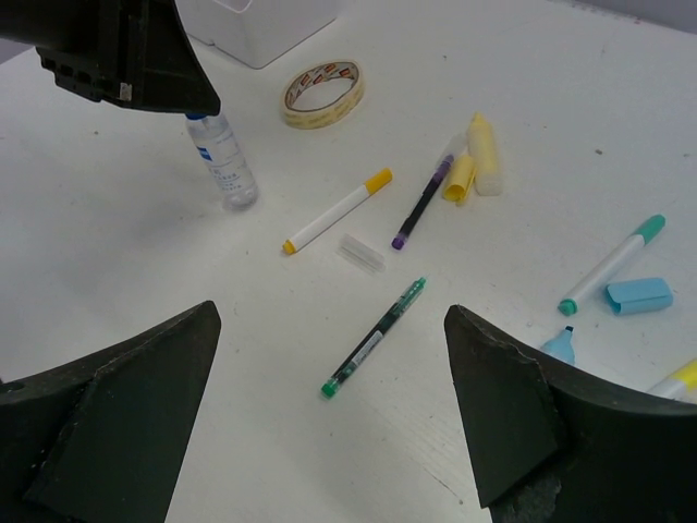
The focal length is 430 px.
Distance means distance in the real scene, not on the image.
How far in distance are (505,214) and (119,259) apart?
13.58 inches

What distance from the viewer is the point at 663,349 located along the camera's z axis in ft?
0.964

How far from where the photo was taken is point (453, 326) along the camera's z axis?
142mm

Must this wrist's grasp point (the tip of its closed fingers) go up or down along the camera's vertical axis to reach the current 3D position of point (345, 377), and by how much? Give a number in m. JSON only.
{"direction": "down", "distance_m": 0.060}

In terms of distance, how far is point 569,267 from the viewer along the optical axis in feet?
1.098

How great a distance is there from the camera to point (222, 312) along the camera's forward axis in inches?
13.51

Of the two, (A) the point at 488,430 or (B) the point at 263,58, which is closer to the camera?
(A) the point at 488,430

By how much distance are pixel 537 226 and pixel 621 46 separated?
0.931 feet

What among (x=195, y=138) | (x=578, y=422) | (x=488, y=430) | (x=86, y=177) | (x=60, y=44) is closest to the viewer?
(x=578, y=422)

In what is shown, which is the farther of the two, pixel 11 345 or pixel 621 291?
pixel 11 345

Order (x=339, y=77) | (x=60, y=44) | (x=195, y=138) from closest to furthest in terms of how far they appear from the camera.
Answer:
(x=60, y=44) < (x=195, y=138) < (x=339, y=77)

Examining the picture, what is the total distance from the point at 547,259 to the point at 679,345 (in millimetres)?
105

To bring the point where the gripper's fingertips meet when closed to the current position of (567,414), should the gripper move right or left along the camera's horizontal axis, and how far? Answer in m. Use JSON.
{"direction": "right", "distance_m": 0.042}

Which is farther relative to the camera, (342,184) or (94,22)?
(342,184)

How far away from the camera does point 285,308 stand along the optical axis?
0.339 metres

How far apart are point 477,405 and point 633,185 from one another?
1.148 feet

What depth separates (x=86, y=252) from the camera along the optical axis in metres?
0.391

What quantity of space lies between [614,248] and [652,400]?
0.315 meters

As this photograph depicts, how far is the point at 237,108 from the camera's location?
0.479 m

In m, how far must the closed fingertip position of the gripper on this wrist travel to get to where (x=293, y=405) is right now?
0.173

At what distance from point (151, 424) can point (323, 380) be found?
0.212 meters

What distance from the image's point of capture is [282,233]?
38.0 cm

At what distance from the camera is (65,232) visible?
40.6 centimetres

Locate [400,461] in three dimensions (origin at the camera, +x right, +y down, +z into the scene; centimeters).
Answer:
(3.3, 12.4, 27.3)

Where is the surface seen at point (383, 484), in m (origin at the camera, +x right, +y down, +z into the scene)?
(0.022, 0.136, 0.267)

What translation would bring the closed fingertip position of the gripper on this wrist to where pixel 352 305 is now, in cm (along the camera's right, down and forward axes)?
(0.9, 1.3, 18.6)

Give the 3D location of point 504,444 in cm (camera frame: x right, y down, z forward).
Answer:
(3.5, 4.0, 9.6)
